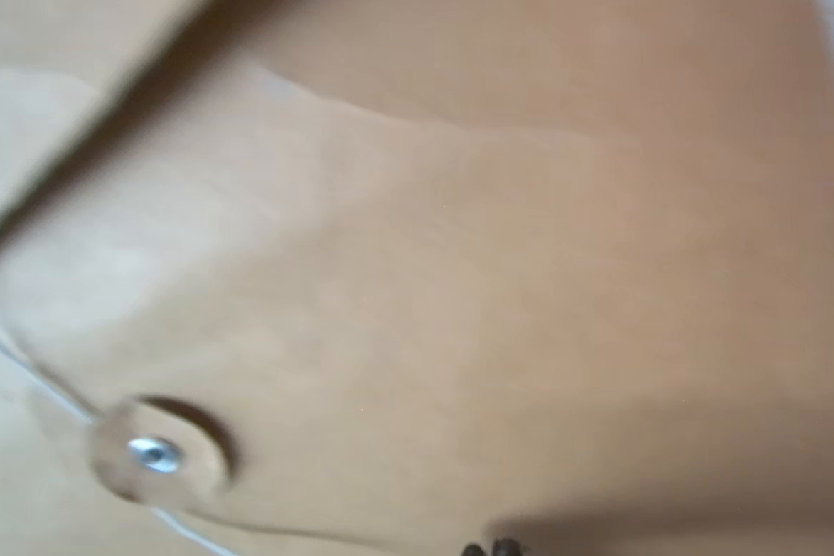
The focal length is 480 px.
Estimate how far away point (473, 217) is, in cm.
6.8
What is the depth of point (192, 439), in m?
0.093
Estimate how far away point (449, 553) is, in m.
0.109
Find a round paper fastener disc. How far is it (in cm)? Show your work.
Location: (159, 462)
Edges: (90, 444), (228, 463)
Apparent size = sqrt((228 - 90)^2 + (463 - 444)^2) = 139 px
True size: about 2.7 cm
Depth = focal length * true size / apparent size = 480 * 2.7 / 139 = 9.3 cm
